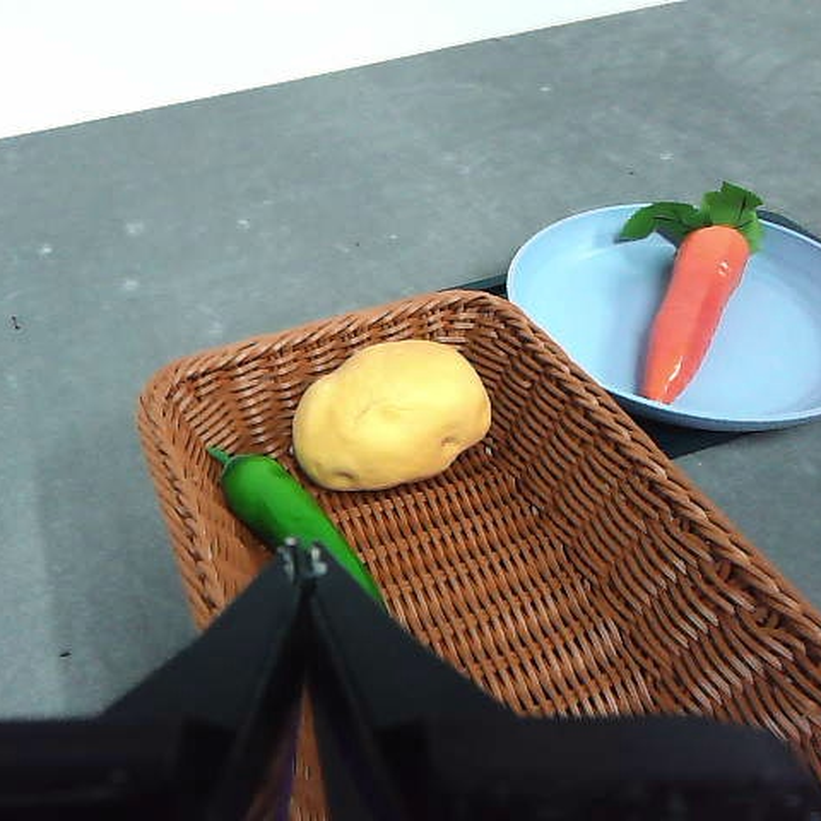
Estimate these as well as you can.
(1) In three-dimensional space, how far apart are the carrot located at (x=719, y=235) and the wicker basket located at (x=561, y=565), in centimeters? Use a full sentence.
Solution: The straight-line distance between the carrot located at (x=719, y=235) and the wicker basket located at (x=561, y=565) is 24.6 centimeters.
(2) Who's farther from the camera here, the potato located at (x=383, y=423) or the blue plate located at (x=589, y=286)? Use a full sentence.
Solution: Measured from the camera, the farther of the potato located at (x=383, y=423) and the blue plate located at (x=589, y=286) is the blue plate.
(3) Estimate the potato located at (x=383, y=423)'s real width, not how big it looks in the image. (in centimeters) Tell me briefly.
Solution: For the potato located at (x=383, y=423), the width is 8.8 centimeters.
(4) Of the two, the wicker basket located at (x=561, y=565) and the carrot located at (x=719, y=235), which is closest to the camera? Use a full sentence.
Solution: Between the wicker basket located at (x=561, y=565) and the carrot located at (x=719, y=235), the one closer to the camera is the wicker basket.
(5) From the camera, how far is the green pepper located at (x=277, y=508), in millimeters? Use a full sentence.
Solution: The distance from the camera to the green pepper located at (x=277, y=508) is 330 millimeters.
